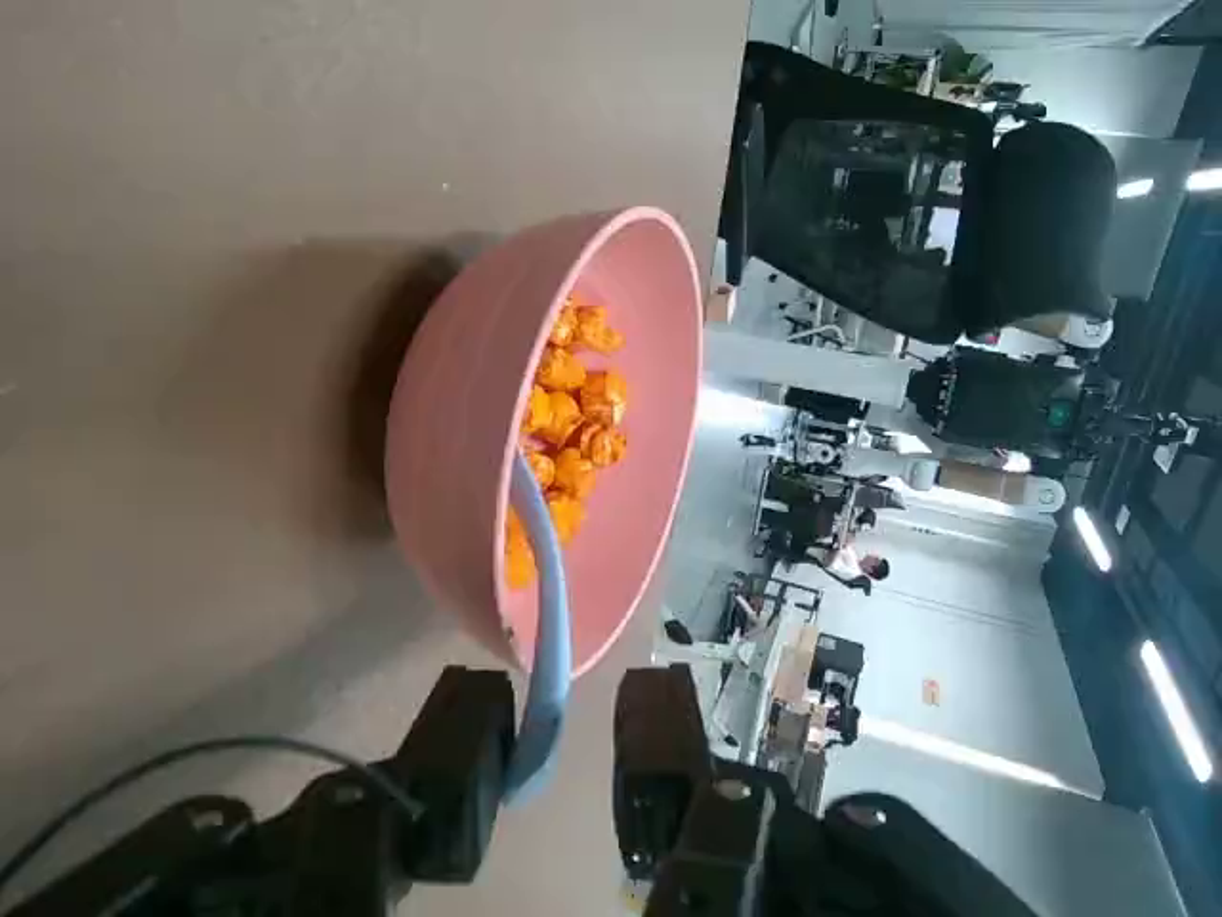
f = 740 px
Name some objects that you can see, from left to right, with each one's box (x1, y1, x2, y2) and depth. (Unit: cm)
- pink bowl: [386, 206, 701, 676], 15.9 cm
- orange popcorn: [506, 508, 537, 588], 23.2 cm
- orange popcorn: [521, 386, 552, 436], 24.3 cm
- orange popcorn: [525, 451, 556, 491], 24.9 cm
- orange popcorn: [537, 346, 586, 392], 24.4 cm
- orange popcorn: [537, 392, 582, 447], 25.6 cm
- orange popcorn: [546, 489, 584, 544], 25.4 cm
- orange popcorn: [548, 296, 579, 348], 23.3 cm
- orange popcorn: [554, 447, 596, 501], 25.8 cm
- orange popcorn: [573, 422, 626, 468], 26.1 cm
- orange popcorn: [575, 306, 624, 353], 24.3 cm
- orange popcorn: [580, 371, 628, 428], 25.7 cm
- black office chair: [720, 42, 1117, 342], 116.0 cm

